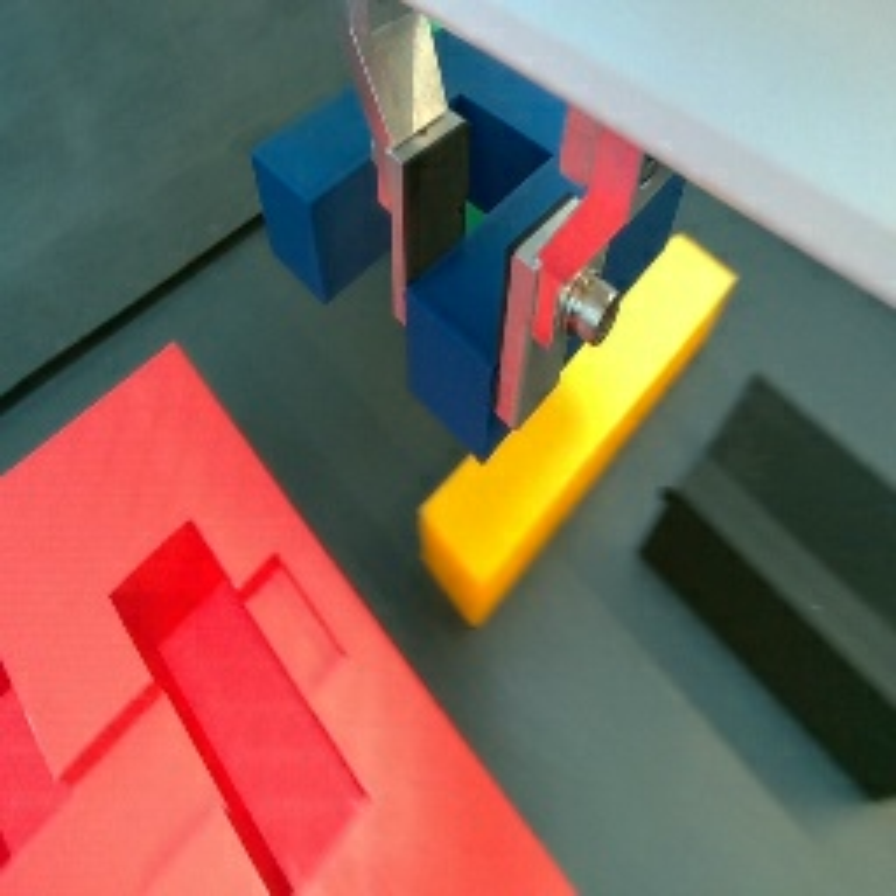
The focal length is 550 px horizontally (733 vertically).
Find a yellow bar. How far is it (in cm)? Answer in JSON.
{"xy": [484, 526], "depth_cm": 23.0}
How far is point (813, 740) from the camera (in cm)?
23.3
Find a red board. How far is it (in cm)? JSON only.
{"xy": [131, 708], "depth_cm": 18.3}
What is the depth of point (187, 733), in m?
0.19
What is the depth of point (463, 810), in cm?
17.0
